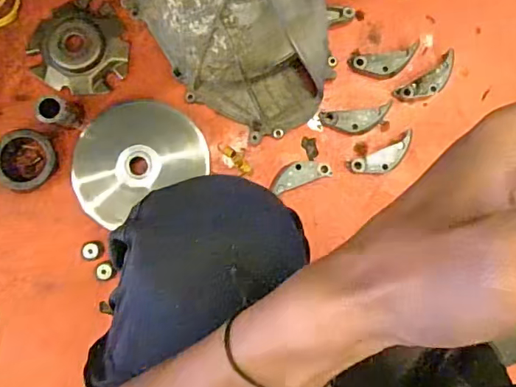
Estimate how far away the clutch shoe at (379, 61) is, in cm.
61.4
